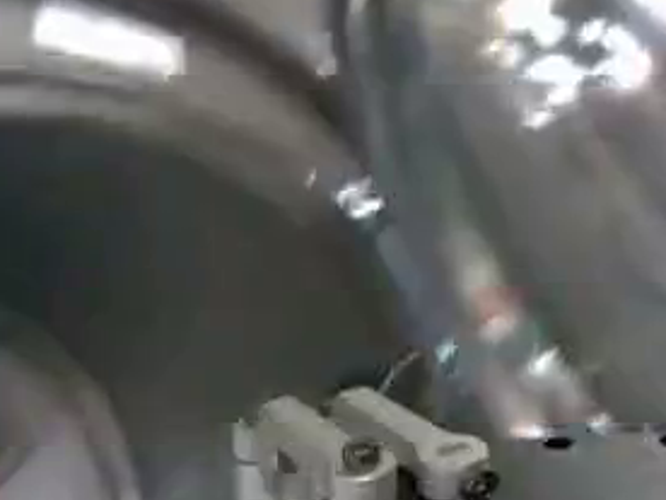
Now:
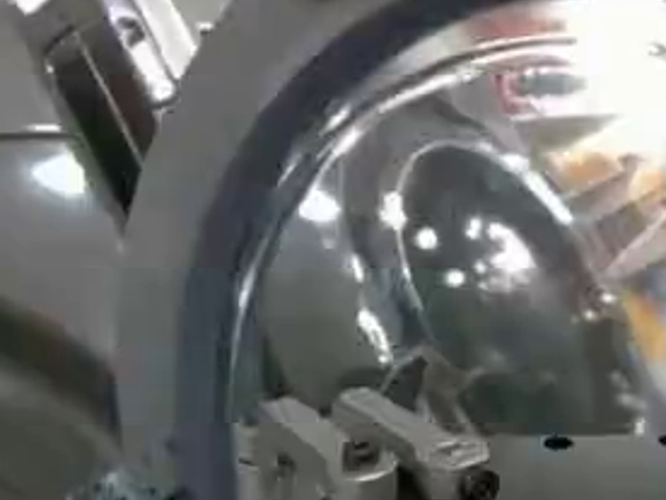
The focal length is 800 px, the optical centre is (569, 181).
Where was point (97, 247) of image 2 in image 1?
[321, 5]
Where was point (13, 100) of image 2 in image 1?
out of view
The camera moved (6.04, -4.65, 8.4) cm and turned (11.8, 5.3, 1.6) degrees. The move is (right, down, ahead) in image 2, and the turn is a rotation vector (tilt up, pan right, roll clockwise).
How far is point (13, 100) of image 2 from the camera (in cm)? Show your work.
Same point in image 1: out of view, so can't triangulate
Depth by eye ≈ 51.5 cm
